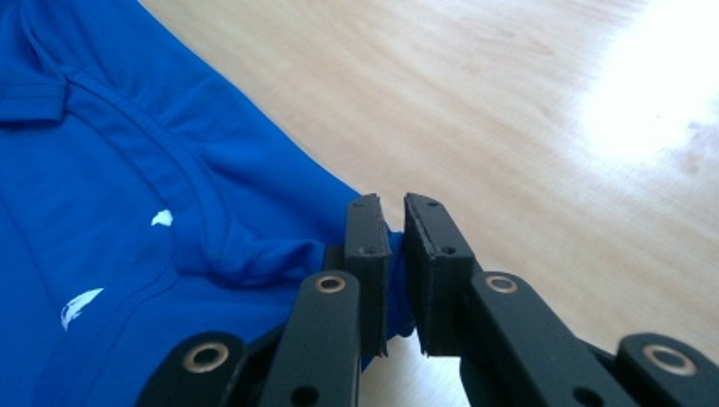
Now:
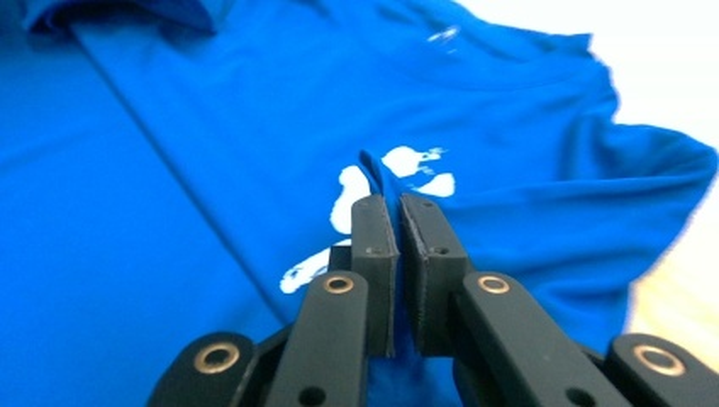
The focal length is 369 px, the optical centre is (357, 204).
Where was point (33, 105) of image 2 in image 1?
out of view
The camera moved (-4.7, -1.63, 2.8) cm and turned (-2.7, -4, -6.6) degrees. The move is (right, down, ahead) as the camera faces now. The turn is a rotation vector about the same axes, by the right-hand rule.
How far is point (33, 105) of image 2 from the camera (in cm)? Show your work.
In image 1: out of view, so can't triangulate
Depth ≈ 16.2 cm
